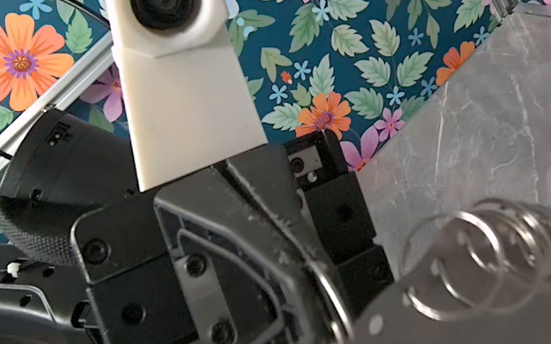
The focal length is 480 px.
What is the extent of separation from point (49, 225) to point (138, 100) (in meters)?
0.10

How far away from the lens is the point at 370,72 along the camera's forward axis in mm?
815

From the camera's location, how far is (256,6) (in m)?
0.73

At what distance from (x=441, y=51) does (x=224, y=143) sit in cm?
75.6

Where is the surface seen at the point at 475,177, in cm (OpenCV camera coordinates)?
(26.3, 0.6, 60.0)

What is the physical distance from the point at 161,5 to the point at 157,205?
6.5cm

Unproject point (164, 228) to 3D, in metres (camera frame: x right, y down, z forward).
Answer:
(-0.032, 0.016, 0.153)

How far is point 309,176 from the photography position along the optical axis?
0.20 meters

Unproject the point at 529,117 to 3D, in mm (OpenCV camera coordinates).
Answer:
(339, -68, 597)

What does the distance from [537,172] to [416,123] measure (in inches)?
9.57

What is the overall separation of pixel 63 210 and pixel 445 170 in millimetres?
532

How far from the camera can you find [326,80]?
800 millimetres

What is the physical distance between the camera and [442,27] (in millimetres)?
820

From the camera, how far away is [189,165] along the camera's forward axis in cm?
18.0

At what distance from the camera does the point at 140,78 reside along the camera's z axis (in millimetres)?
173

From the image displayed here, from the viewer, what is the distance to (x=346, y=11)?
766mm

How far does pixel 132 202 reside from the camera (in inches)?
6.61

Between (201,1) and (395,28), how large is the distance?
2.278ft
